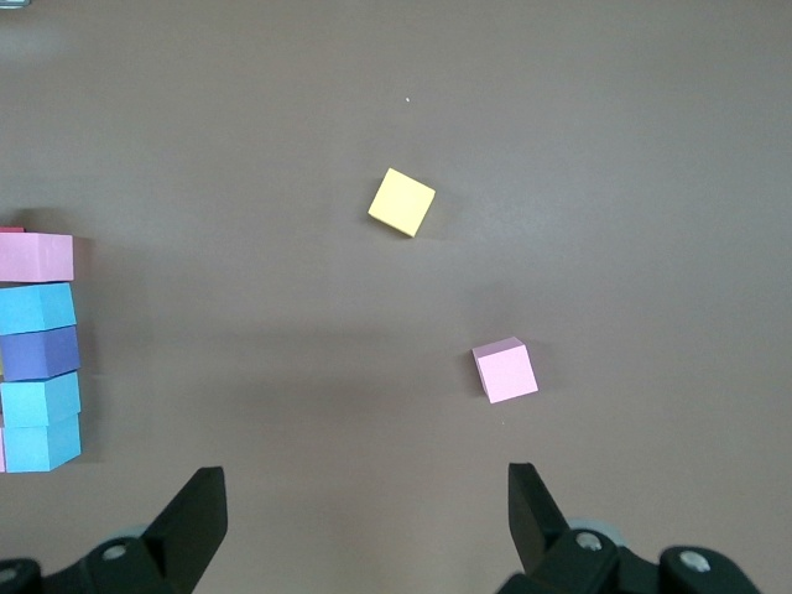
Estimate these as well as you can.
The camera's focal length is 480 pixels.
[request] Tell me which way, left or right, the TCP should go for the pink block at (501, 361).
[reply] To grasp the pink block at (501, 361), the jaws have to slide right.
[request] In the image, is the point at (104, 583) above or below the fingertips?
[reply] The point at (104, 583) appears below the fingertips in the image.
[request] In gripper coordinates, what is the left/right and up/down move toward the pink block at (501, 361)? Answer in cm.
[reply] In the gripper's frame, pointing the fingers straight at the pink block at (501, 361) calls for a shift of 14.0 cm right and 6.5 cm down.
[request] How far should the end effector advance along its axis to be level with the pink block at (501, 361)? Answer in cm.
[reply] The approach depth from the fingertips to the pink block at (501, 361) is about 41.4 cm.
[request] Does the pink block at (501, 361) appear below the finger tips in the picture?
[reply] No.
